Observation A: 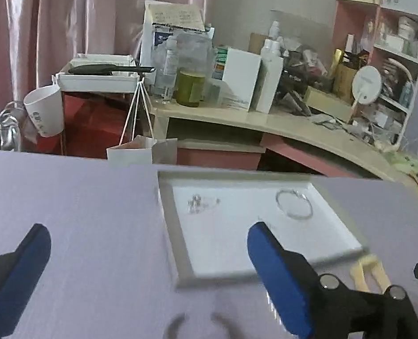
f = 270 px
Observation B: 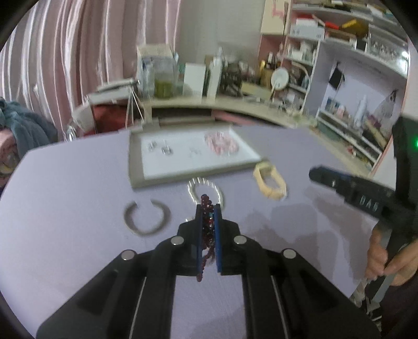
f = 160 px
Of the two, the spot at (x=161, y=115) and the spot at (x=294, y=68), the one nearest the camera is the spot at (x=161, y=115).
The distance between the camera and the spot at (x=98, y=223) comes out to 7.9 in.
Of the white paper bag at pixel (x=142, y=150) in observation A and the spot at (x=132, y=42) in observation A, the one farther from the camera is the spot at (x=132, y=42) in observation A.
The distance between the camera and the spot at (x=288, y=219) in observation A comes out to 16.1 in.
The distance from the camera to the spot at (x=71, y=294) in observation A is 8.6 in.
